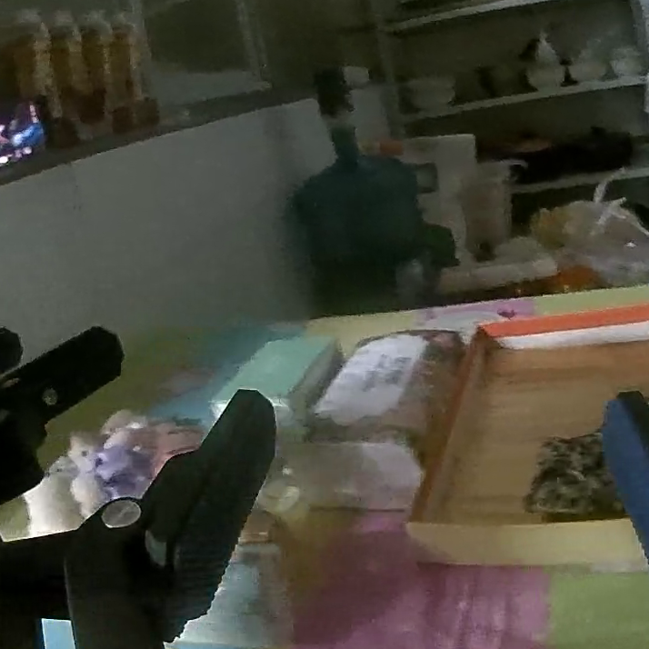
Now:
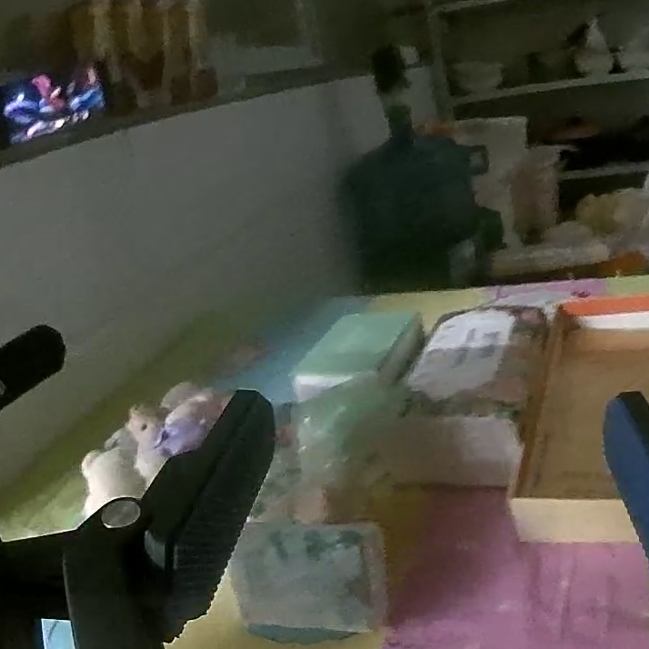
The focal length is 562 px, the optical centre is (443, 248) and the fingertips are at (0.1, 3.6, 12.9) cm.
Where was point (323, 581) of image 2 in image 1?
[226, 600]
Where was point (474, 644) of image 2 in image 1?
out of view
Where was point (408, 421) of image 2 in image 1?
[313, 446]
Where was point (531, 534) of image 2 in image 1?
[431, 556]
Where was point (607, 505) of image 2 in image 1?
[508, 529]
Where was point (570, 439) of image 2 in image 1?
[480, 462]
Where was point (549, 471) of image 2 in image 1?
[456, 494]
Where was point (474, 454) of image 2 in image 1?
[373, 478]
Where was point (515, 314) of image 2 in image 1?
[429, 339]
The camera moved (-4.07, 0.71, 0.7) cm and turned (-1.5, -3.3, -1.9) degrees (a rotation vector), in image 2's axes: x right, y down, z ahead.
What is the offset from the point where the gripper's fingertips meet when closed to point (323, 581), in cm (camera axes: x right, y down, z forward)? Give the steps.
In image 1: (226, 600)
Lens distortion: too large to triangulate
Depth ≈ 21.5 cm
Right of the camera ≈ -5.4 cm
Down from the camera ≈ 14.9 cm
Offset = (right, down, depth) − fingertips = (-5.4, 14.9, 21.5) − (0.1, 3.6, 12.9) = (-5.5, 11.3, 8.6) cm
Is that point where the fingertips would close? no
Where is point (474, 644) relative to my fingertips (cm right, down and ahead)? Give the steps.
In image 1: out of view, so can't triangulate
Depth ≈ 20.4 cm
Right of the camera ≈ 1.4 cm
Down from the camera ≈ 17.7 cm
Offset = (right, down, depth) − fingertips = (1.4, 17.7, 20.4) − (0.1, 3.6, 12.9) = (1.3, 14.1, 7.5) cm
Is that point where the fingertips would close? no
